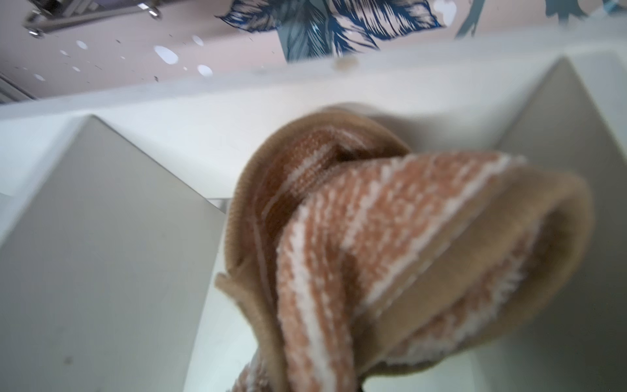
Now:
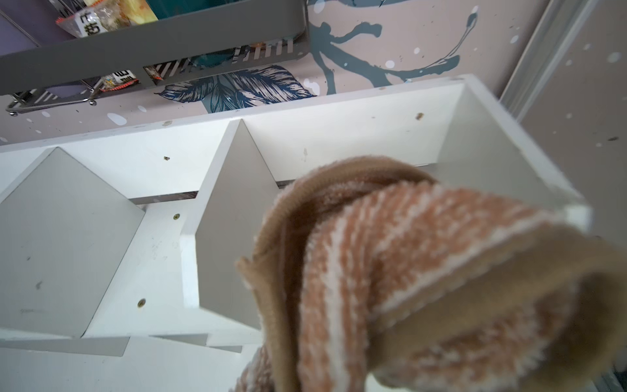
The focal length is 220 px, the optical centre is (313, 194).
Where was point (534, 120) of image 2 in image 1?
out of view
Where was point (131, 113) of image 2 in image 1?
[184, 47]
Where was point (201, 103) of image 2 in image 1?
[276, 34]
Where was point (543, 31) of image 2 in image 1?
out of view
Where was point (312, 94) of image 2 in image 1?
[439, 24]
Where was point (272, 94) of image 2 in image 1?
[380, 21]
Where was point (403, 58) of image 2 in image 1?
out of view
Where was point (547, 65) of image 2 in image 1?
out of view
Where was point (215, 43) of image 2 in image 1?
out of view
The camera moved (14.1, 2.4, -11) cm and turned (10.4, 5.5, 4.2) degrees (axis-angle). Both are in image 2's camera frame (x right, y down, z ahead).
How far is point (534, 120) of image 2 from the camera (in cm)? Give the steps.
Match in image 1: out of view, so can't triangulate
Estimated depth ≈ 43.6 cm
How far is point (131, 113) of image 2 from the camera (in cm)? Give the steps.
Match in image 1: (184, 47)
Lens distortion: small, but non-square pixels can throw off triangulation
Estimated depth ≈ 49.7 cm
